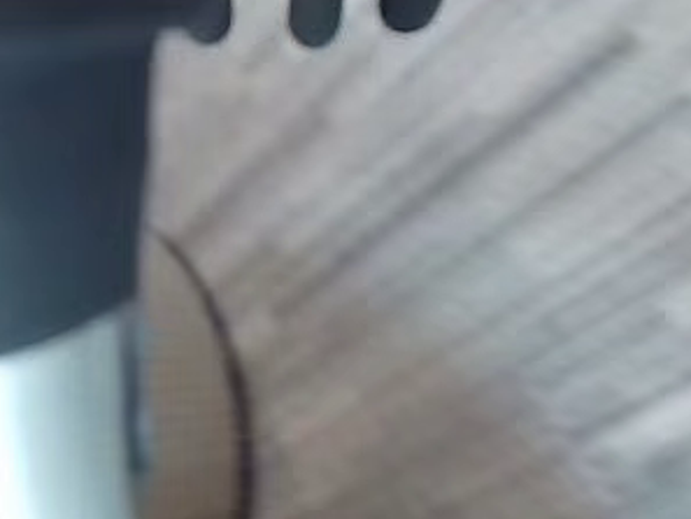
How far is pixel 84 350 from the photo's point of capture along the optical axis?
82 mm

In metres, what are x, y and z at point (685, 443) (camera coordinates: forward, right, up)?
(0.555, 0.228, -0.124)

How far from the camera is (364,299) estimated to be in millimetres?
673

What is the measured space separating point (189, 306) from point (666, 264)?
449 mm

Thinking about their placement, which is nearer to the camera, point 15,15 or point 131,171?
point 15,15

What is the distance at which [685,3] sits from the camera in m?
0.559

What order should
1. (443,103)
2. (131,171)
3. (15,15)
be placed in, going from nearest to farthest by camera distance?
(15,15)
(131,171)
(443,103)

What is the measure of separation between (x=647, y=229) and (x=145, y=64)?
549mm

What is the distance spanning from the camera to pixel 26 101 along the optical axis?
6.0 centimetres

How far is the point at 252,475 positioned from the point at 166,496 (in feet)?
0.294

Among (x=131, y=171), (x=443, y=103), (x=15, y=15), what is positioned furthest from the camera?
(x=443, y=103)

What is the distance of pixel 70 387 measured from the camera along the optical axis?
0.083 metres

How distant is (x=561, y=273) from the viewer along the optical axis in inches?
23.33

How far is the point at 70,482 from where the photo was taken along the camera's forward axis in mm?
91

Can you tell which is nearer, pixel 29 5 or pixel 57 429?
pixel 29 5

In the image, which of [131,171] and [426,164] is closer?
[131,171]

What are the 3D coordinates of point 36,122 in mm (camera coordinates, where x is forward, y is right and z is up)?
(62, -29, 13)

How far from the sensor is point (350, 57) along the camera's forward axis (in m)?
0.693

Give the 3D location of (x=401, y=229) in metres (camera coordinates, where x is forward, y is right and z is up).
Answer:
(0.660, 0.049, 0.028)

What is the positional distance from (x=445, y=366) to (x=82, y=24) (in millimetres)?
595

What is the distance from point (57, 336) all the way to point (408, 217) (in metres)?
0.587

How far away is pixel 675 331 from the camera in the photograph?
55.9 cm

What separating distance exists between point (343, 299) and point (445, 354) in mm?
107
